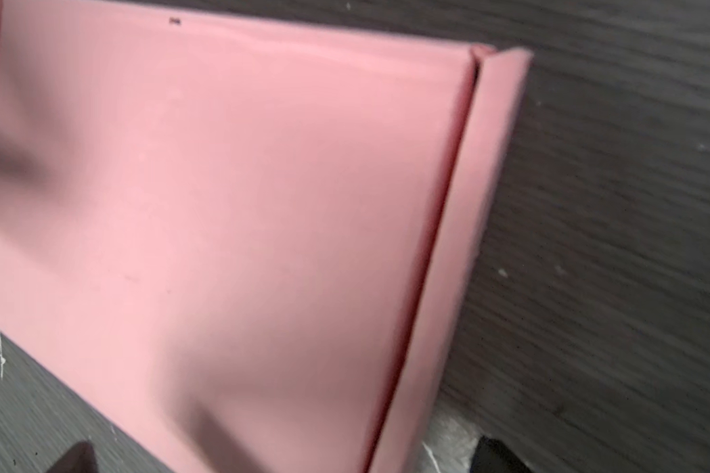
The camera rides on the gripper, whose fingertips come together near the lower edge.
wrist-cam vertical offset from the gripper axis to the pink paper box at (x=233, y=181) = Up: 5 cm
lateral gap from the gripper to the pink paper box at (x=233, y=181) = Left: 1 cm
